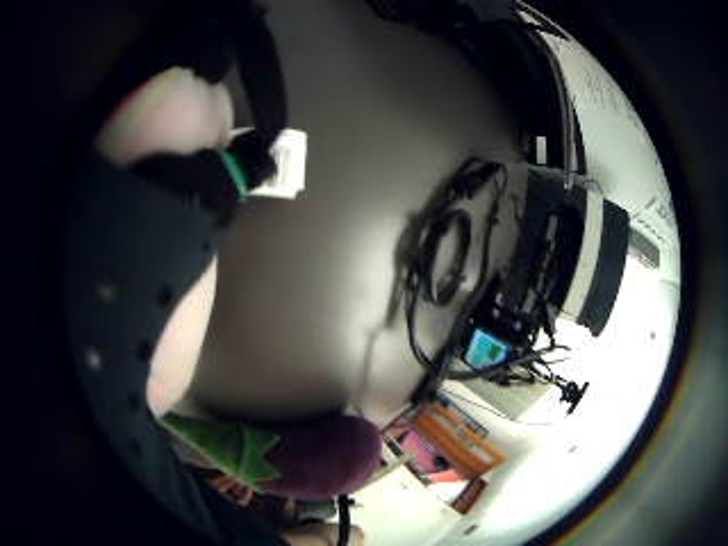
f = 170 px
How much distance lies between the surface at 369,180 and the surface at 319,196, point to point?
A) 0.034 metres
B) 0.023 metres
A
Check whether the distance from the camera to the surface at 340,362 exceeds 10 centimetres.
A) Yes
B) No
A
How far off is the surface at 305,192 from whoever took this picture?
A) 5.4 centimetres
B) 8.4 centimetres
B
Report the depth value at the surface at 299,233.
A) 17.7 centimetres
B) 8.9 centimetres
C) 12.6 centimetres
B
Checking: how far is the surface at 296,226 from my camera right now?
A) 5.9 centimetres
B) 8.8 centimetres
B
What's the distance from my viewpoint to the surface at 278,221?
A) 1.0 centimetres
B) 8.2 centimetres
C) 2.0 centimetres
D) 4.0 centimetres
B
